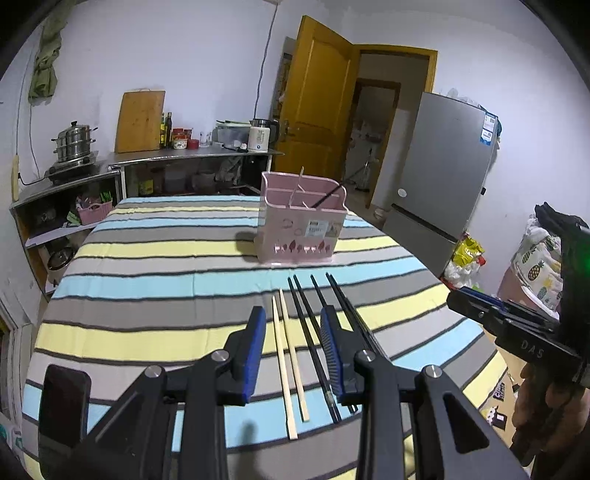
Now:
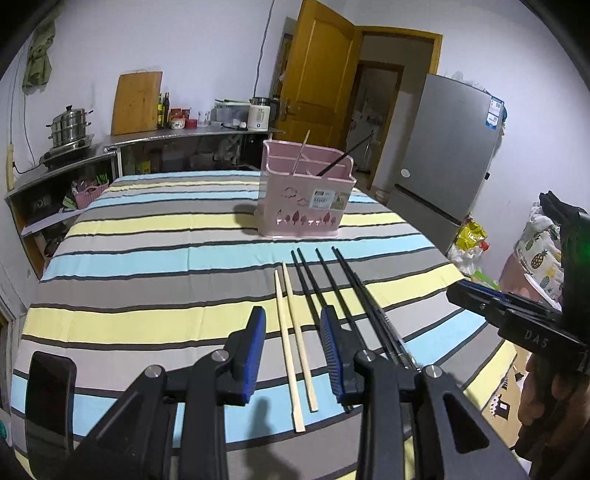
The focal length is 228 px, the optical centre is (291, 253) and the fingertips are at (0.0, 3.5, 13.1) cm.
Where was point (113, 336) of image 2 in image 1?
[124, 353]
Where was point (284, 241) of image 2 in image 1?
[281, 268]
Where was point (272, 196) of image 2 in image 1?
[270, 227]
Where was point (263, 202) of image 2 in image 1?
[262, 230]
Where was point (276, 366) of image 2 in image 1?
[272, 382]
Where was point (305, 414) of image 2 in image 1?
[297, 424]
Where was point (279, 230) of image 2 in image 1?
[277, 258]
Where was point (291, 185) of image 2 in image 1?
[287, 216]
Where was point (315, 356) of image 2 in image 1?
[307, 373]
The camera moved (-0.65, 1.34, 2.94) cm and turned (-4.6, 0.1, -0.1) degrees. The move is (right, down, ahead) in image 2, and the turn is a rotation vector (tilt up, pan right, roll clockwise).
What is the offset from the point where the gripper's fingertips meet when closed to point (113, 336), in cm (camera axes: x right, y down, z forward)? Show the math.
Match in image 1: (124, 353)
Lens distortion: too large to triangulate
Depth ≈ 17.1 cm
Right of the camera ≈ -18.7 cm
Down from the camera ≈ 8.7 cm
From the fingertips = (right, down, depth) - fingertips = (-18.7, 8.7, 17.1) - (0.0, 3.5, 13.1) = (-18.7, 5.2, 4.0) cm
Between the fingers? no
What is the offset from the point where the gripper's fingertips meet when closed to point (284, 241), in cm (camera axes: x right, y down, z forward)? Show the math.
Match in image 1: (281, 268)
Lens distortion: small
Without the rotation = (281, 268) rotated by (4.6, -0.1, 0.1) degrees = (281, 250)
Parallax in y = 250 - 241 = 9 px, too small to triangulate
Depth ≈ 35.6 cm
Right of the camera = (x - centre x) × depth / focal length = (284 - 291) × 35.6 / 228 = -1.1 cm
Down from the camera = (y - centre y) × depth / focal length = (241 - 253) × 35.6 / 228 = -1.9 cm
From the fingertips = (right, down, depth) - fingertips = (-1.1, -1.9, 35.6) - (0.0, 3.5, 13.1) = (-1.1, -5.4, 22.5) cm
Between the fingers? no
